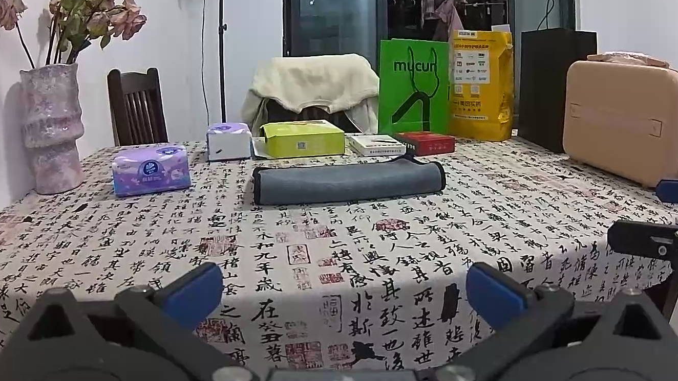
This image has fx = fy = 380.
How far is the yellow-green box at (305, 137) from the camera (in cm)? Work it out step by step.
True span ~ 17.1 cm
Opposite edges: (265, 140), (344, 136)
Apparent span = sqrt((344 - 265)**2 + (140 - 136)**2) = 79 px
Distance = focal length * true span / apparent span = 380 * 17.1 / 79 = 82.3 cm
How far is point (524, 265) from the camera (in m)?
0.37
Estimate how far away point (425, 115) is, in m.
0.99
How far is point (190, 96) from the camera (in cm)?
198.1
